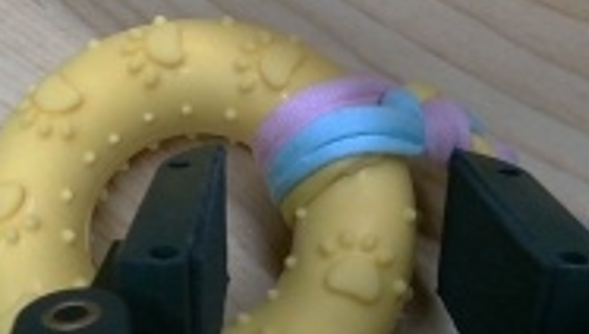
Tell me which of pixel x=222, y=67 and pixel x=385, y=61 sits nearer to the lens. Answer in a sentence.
Weighing pixel x=222, y=67 against pixel x=385, y=61 for camera distance, the nearer is pixel x=222, y=67.

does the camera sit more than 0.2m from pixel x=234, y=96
No.

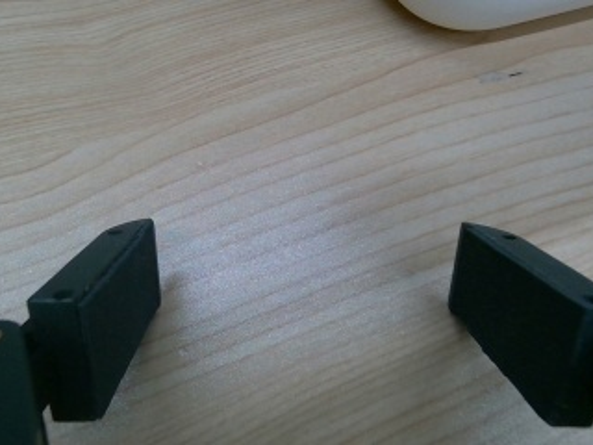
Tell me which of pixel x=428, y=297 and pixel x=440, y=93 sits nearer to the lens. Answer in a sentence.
Weighing pixel x=428, y=297 against pixel x=440, y=93 for camera distance, the nearer is pixel x=428, y=297.

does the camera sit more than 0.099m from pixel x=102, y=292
No.

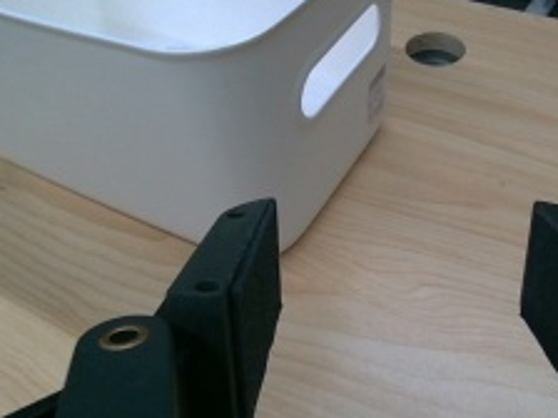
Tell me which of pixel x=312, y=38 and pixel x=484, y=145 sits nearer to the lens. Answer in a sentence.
Weighing pixel x=312, y=38 against pixel x=484, y=145 for camera distance, the nearer is pixel x=312, y=38.

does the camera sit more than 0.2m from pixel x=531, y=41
Yes.

